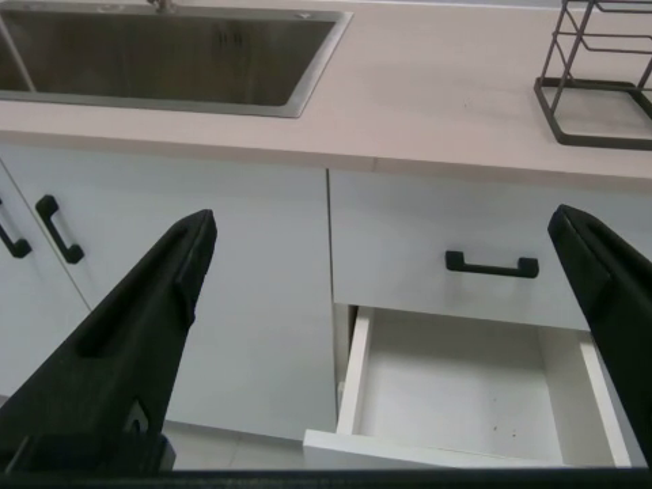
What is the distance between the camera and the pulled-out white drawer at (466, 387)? 67.8 cm
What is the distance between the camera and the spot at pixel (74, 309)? 70.2 cm
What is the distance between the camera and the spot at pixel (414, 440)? 62.1 cm
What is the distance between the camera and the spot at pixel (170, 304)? 10.1 cm
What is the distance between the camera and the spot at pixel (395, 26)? 75.6 cm
